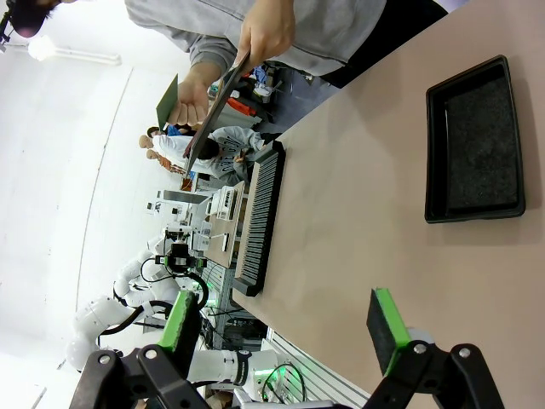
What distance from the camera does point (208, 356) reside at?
91.4 cm

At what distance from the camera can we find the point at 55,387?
2.92 m

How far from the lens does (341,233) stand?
56.8cm

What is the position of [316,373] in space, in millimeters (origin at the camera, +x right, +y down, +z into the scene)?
(121, 465, 788)

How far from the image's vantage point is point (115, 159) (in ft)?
16.17

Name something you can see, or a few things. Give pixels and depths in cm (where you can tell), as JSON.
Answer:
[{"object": "black tray", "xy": [473, 141], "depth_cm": 30.9}, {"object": "PCB", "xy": [168, 101]}]

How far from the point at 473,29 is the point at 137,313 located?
1137 mm

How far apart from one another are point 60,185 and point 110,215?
3.574 ft

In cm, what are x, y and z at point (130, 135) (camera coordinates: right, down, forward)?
(-263.5, -139.7, 507.9)

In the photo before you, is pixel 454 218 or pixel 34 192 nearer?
pixel 454 218

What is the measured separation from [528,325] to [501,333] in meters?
0.03

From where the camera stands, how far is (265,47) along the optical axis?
0.46 meters

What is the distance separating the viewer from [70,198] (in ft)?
14.80

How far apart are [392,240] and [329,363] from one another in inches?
9.86

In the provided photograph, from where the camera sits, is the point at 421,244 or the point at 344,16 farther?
the point at 344,16

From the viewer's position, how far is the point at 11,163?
3.94 meters

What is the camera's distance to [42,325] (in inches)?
159.44
